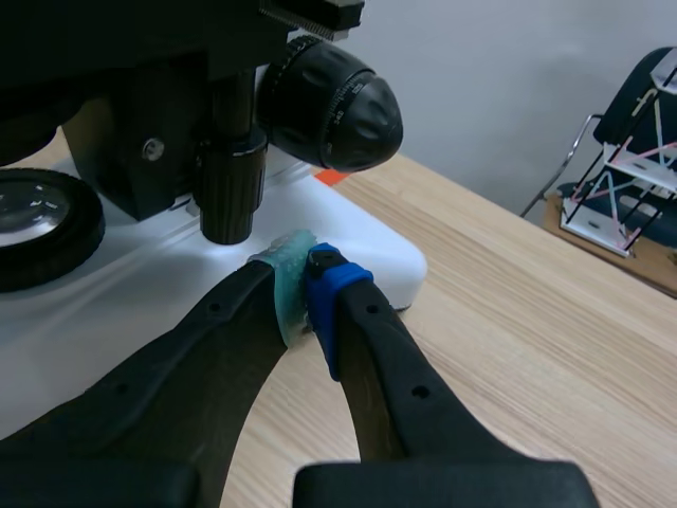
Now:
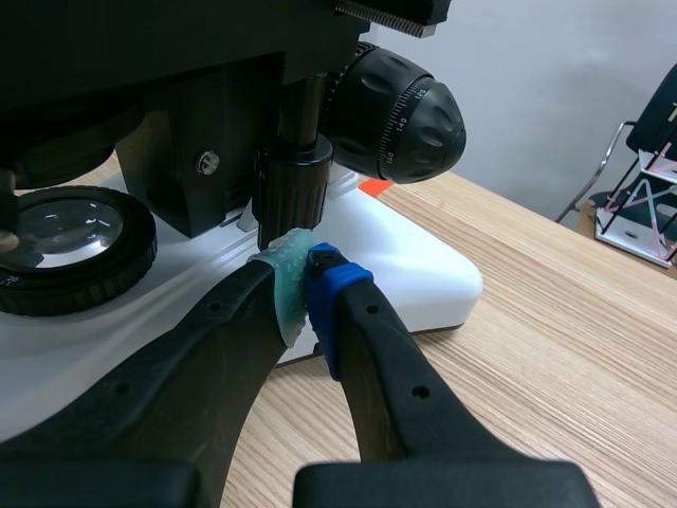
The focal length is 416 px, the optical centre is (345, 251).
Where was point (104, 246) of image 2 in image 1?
[50, 227]
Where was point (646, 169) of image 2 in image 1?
[609, 162]
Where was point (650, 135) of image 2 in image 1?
[615, 129]
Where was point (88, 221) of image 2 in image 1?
[33, 203]
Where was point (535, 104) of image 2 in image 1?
[509, 94]
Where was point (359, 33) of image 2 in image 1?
[287, 31]
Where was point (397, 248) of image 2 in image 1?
[344, 233]
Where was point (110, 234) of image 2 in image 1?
[56, 216]
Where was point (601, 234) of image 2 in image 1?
[565, 223]
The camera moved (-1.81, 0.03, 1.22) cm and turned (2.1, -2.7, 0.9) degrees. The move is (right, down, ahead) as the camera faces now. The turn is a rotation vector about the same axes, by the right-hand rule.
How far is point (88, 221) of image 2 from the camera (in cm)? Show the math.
Match in image 1: (33, 203)
Lens distortion: small
Without the rotation = (33, 203) rotated by (-2.1, 2.7, -0.9) degrees = (63, 224)
Shift in x = 63 - 88 = -25 px
Pixels from centre = 63 - 345 = -282 px
Depth = (focal length * move right - pixels from centre * move ahead) / shift = (416 * (-1.81) - (-282) * 1.22) / (-25) = (-752.96 - (-344.04)) / (-25) = -408.92 / (-25) = 16.4 cm
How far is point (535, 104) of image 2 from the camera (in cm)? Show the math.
Match in image 1: (509, 94)
Lens distortion: small
Without the rotation = (509, 94) rotated by (-2.1, 2.7, -0.9) degrees = (527, 106)
Shift in x = 527 - 535 = -8 px, too small to triangulate
Depth: about 108.9 cm
